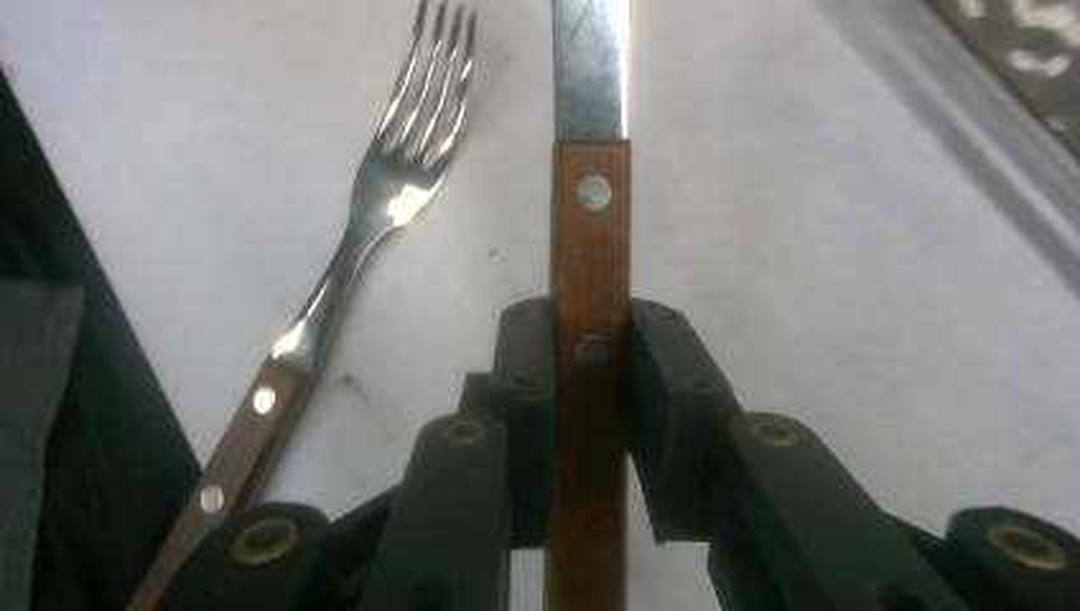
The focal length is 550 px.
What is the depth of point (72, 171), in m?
0.17
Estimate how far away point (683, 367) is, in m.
0.08
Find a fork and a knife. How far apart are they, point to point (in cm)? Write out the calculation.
Fork: pixel (385, 192), depth ≈ 15.7 cm
Knife: pixel (587, 166), depth ≈ 9.0 cm
Gap across the image ≈ 5.2 cm
Depth gap = 15.7 - 9.0 = 6.7 cm
Straight-line distance = √(gap across the image² + depth gap²) = √(5.2² + 6.7²) = 8.5 cm
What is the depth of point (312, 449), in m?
0.15
